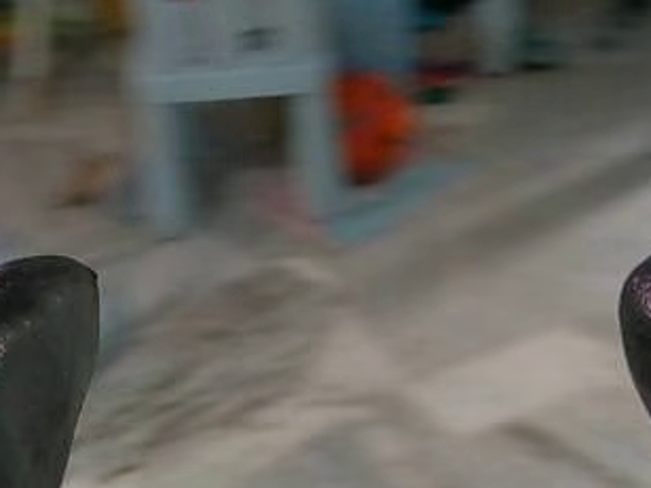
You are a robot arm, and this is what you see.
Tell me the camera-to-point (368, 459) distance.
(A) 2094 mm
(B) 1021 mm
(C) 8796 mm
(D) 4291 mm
(B) 1021 mm
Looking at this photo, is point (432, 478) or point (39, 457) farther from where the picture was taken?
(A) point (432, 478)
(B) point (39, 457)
(A) point (432, 478)
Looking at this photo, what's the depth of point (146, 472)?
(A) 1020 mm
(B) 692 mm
(A) 1020 mm
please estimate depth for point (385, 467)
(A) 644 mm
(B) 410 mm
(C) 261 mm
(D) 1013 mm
(D) 1013 mm
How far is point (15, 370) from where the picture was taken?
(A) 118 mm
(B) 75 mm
(B) 75 mm
